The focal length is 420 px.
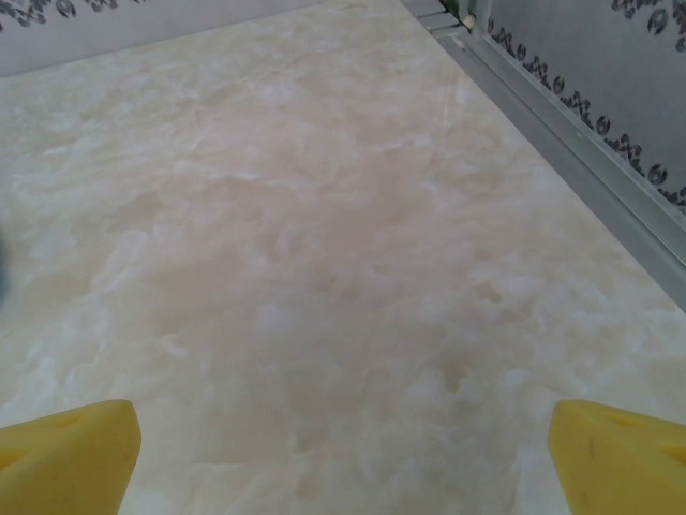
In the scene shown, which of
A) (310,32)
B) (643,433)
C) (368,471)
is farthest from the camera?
(310,32)

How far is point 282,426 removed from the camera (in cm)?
18.5

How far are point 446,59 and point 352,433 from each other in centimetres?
30.0

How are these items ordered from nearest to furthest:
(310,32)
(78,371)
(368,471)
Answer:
1. (368,471)
2. (78,371)
3. (310,32)

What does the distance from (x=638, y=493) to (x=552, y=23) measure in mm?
375

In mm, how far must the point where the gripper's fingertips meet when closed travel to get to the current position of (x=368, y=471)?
95

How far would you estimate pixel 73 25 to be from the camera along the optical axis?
0.342 meters

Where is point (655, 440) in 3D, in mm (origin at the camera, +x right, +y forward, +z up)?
(53, 71, -30)

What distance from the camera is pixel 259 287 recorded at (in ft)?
0.746

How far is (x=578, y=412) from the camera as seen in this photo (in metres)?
0.084

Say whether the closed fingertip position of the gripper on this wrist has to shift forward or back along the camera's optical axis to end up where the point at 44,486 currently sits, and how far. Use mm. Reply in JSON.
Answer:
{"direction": "back", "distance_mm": 28}

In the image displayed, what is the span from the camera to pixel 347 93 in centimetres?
32.3

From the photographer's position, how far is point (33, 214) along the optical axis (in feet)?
0.871

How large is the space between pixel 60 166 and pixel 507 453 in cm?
32.3

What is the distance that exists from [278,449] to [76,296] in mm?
142

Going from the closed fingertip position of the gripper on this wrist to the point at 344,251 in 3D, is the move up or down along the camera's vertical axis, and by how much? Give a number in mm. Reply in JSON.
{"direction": "up", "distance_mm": 41}

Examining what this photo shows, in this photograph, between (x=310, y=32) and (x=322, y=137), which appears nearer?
(x=322, y=137)

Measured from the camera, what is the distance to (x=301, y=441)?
0.181 metres

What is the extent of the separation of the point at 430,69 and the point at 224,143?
0.570 feet

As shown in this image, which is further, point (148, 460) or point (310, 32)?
point (310, 32)

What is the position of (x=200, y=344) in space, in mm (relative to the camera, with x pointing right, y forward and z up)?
(-71, 209, -41)

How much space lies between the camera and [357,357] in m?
0.202

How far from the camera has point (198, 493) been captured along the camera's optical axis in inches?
6.75

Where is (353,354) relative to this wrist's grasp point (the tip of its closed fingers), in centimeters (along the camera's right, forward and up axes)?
(0.4, 11.0, -0.9)

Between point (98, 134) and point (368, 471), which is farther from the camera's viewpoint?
point (98, 134)

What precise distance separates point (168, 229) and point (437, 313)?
165mm

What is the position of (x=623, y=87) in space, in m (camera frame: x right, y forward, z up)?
(0.198, 0.295, 0.124)
